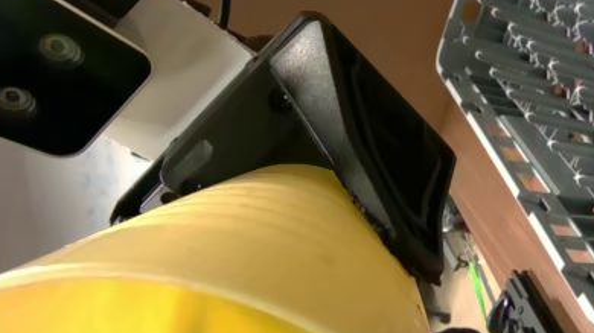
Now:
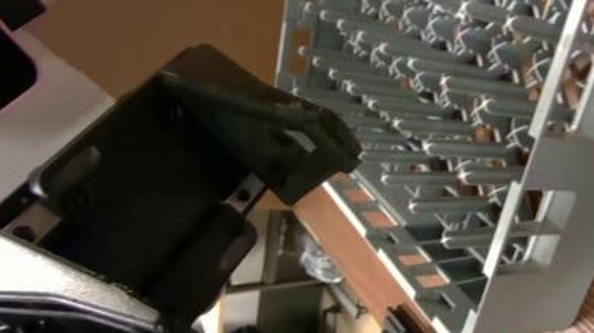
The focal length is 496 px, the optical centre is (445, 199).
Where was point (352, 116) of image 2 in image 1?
[515, 73]
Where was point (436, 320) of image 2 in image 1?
[583, 297]
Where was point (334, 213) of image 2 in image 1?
[473, 166]
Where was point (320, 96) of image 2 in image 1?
[488, 48]
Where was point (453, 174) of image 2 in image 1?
out of view
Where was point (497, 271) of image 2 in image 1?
out of view
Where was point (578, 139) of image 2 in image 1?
out of view
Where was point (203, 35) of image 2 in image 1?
out of view
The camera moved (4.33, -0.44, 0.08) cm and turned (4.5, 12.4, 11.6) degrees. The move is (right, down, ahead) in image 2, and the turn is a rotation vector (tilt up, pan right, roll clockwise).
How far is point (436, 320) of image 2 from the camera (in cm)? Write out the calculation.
Match in image 1: (583, 297)
Lens distortion: small
With the camera's turn undone = (583, 297) rotated by (-4.5, -12.4, -11.6) degrees = (494, 315)
Disparity in x = 494 - 436 = 58 px
Pixels from centre = 494 - 445 = 49 px
Depth = (focal length × move right - pixels from centre × move ahead) / disparity = (496 × 4.33 - 49 × 0.08) / 58 = (2147.68 - 3.92) / 58 = 2143.76 / 58 = 37.0 cm
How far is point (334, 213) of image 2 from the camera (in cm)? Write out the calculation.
Match in image 1: (473, 166)
Lens distortion: small
With the camera's turn undone = (473, 166) rotated by (-4.5, -12.4, -11.6) degrees = (362, 211)
Disparity in x = 362 - 334 = 28 px
Pixels from centre = 362 - 445 = -83 px
Depth = (focal length × move right - pixels from centre × move ahead) / disparity = (496 × 4.33 - (-83) × 0.08) / 28 = (2147.68 - (-6.64)) / 28 = 2154.32 / 28 = 76.9 cm
